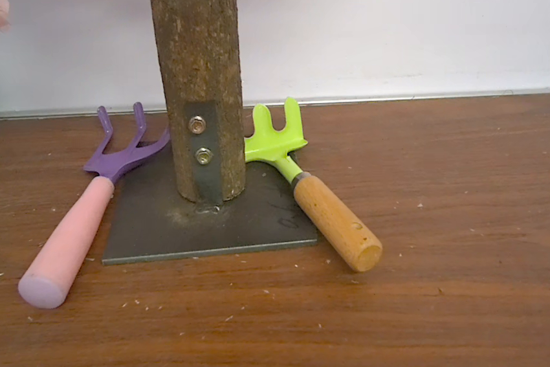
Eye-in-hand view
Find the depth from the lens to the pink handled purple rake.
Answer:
Somewhere near 9.7in.
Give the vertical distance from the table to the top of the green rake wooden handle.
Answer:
Its top is 1.1in up.
